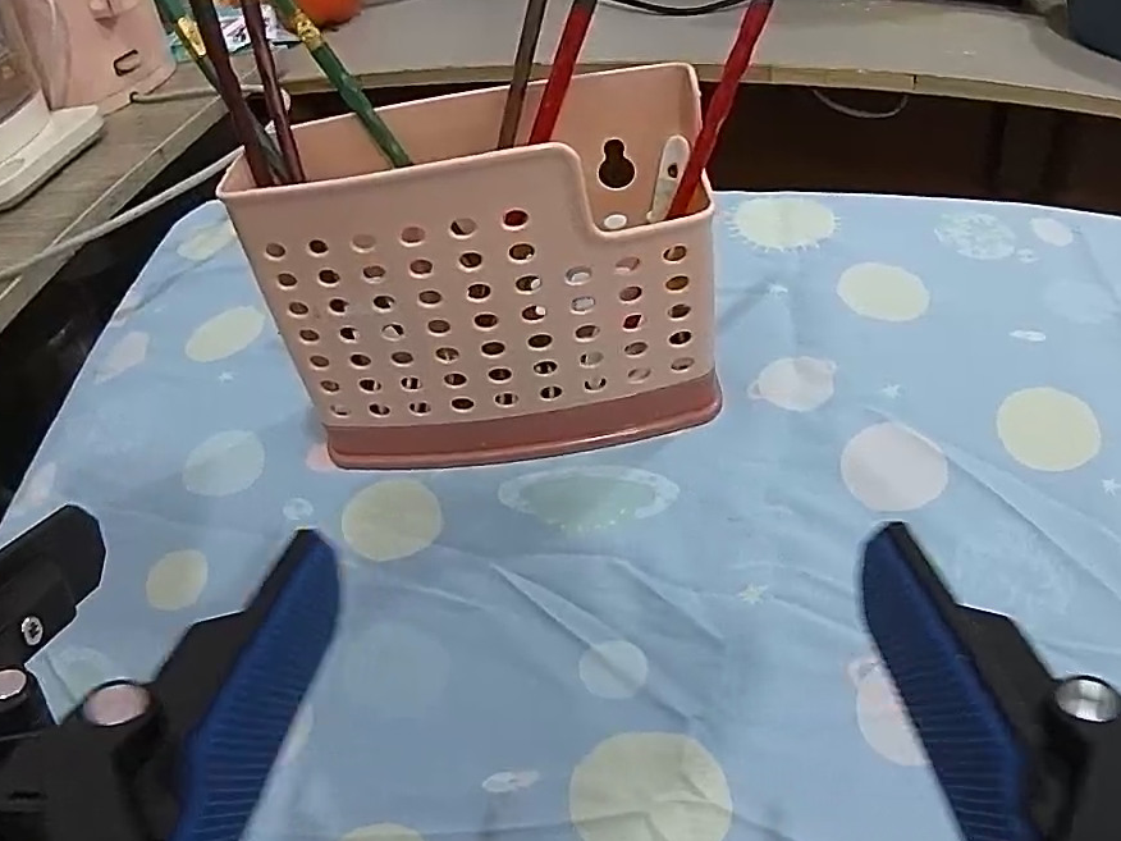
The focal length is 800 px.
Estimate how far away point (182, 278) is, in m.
0.494
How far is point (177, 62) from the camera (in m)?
0.699
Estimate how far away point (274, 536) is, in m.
0.324
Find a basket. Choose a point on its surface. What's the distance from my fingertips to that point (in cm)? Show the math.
Where the fingertips would meet: pixel (607, 554), depth ≈ 12.9 cm
Basket: pixel (456, 304), depth ≈ 29.7 cm
Ahead = object depth - fingertip depth = 29.7 - 12.9 = 16.8 cm
Right of the fingertips ≈ -5.6 cm
Down from the fingertips ≈ -4.9 cm
Straight-line distance = sqrt(ahead^2 + right^2 + down^2) = sqrt(16.8^2 + (-5.6)^2 + (-4.9)^2) = 18.4 cm
